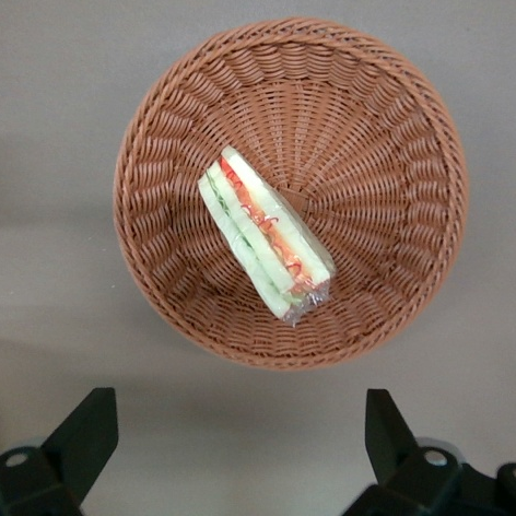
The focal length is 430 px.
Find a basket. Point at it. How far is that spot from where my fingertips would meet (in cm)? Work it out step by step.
Where the fingertips would meet: pixel (244, 395), depth ~ 16.3 cm
Basket: pixel (335, 117), depth ~ 36.7 cm
Forward = object depth - fingertip depth = 36.7 - 16.3 = 20.4 cm
Right of the fingertips ~ 6.3 cm
Down from the fingertips ~ -17.5 cm
Distance = sqrt(forward**2 + right**2 + down**2) = sqrt(20.4**2 + 6.3**2 + (-17.5)**2) = 27.6 cm
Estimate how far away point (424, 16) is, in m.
0.359
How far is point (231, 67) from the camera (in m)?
0.333
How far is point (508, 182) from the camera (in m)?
0.402
